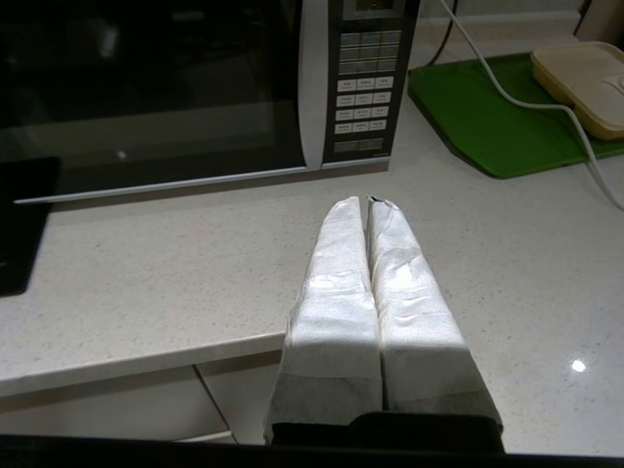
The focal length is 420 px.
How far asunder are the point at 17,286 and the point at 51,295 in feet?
0.145

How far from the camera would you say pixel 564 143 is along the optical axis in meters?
0.603

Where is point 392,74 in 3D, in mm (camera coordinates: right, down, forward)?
(91, -180, 469)

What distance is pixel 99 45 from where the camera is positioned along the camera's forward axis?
0.395 metres

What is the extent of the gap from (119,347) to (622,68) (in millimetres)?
856

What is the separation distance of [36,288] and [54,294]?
0.026 meters

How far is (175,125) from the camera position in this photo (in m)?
0.479

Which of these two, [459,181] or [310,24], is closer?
[310,24]

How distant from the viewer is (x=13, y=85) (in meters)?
0.410

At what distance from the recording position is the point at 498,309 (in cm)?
46.3

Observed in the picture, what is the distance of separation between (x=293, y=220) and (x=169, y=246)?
15.9 cm

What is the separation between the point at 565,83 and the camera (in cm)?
65.6

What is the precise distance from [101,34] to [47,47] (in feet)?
0.168

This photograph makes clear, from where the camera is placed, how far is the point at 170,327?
0.455 metres

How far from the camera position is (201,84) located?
44.5 centimetres

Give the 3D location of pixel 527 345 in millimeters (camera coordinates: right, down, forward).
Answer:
(232, 120, 439)

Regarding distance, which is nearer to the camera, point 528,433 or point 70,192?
point 528,433

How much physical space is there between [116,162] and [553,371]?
0.542m

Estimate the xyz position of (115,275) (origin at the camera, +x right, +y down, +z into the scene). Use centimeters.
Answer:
(-23.4, 4.9, 50.0)

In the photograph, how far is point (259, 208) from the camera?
558 mm

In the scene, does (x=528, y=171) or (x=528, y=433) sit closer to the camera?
(x=528, y=433)
